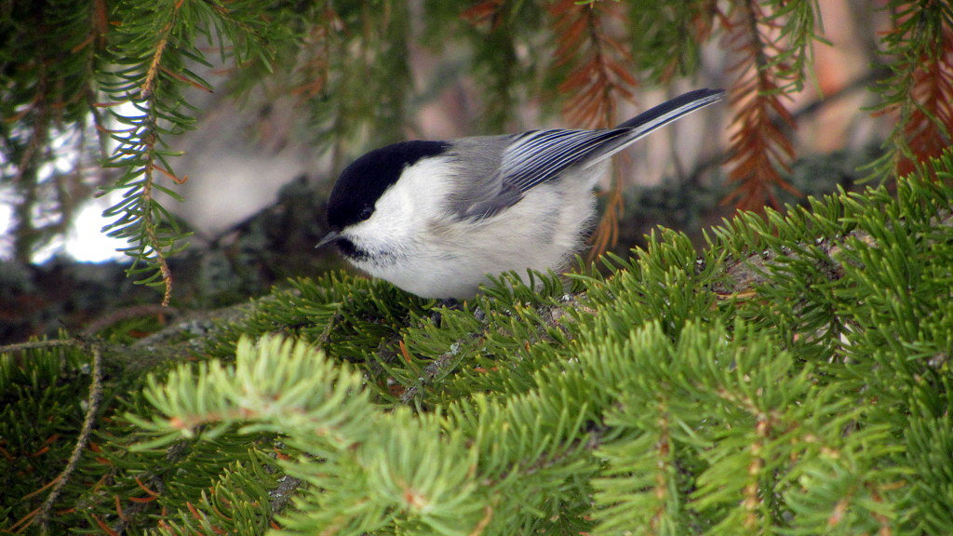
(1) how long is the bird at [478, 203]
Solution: around 11.0 centimetres
